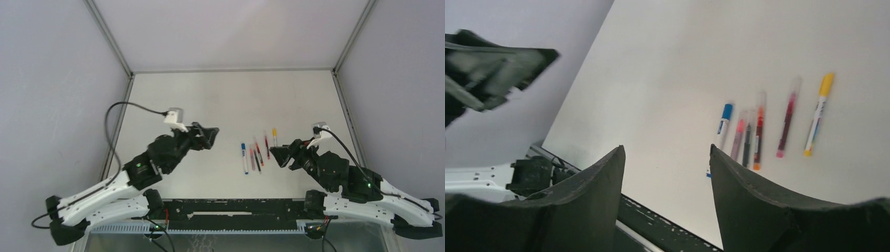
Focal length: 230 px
If the gripper moves 22cm in the direction it points, is it still short of the pens at pixel (759, 136), or not? No.
Is the gripper to the left of the pens at pixel (759, 136) in the image? Yes.
